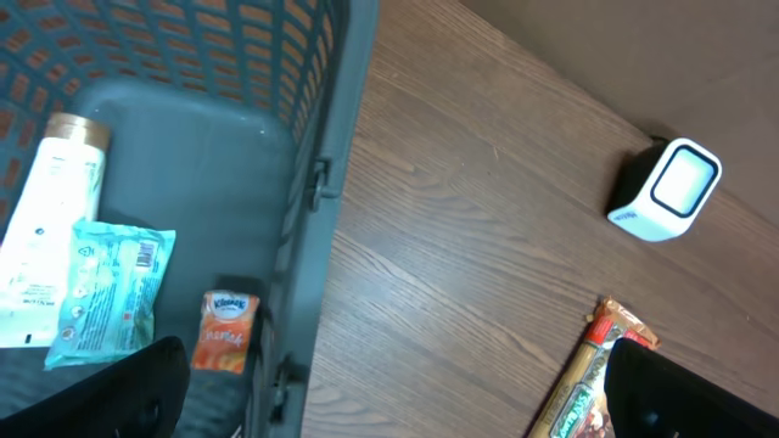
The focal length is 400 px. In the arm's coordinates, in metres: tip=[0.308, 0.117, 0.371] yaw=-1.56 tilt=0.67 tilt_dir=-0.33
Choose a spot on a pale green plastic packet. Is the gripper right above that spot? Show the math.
Pale green plastic packet: pixel (119, 253)
Going straight down, the gripper lands at: (304, 301)
Error right in the image ≈ -0.176 m
Error up in the image ≈ 0.045 m
Image right, in the arm's axes = (cos(yaw), sin(yaw)) = (cos(-1.56), sin(-1.56)) = (0.011, -1.000)
Image up, in the arm's axes = (-sin(yaw), cos(yaw)) = (1.000, 0.011)
Move = error right · image right + error up · image up = -0.176 · (0.011, -1.000) + 0.045 · (1.000, 0.011) = (0.043, 0.176) m
Goal = tip + move = (0.308, 0.117) + (0.043, 0.176) = (0.351, 0.293) m
Length of the move = √(0.043² + 0.176²) = 0.181 m
Lined up (within 0.02 m)? 0.181 ≥ 0.02, so no
